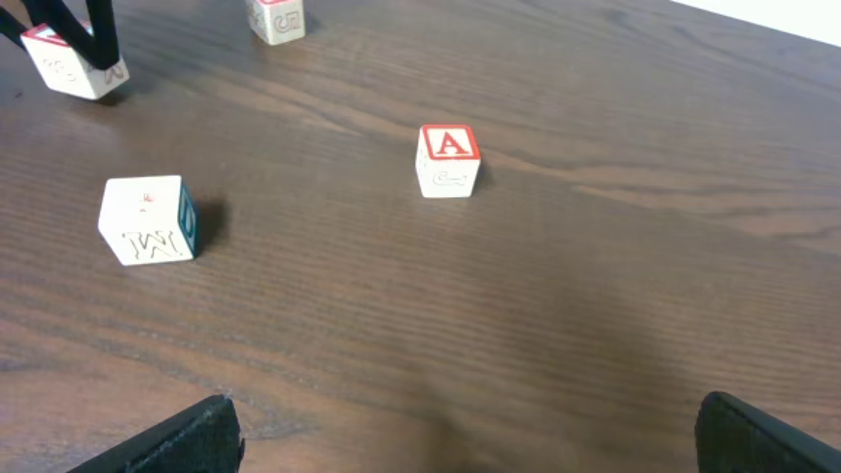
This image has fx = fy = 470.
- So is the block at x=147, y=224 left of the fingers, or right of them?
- left
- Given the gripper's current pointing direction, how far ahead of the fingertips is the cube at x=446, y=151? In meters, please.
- approx. 0.187 m
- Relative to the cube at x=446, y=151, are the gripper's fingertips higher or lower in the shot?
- lower
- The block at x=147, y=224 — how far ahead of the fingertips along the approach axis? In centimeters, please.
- approx. 11.8 cm
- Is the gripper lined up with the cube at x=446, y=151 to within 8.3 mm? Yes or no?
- no
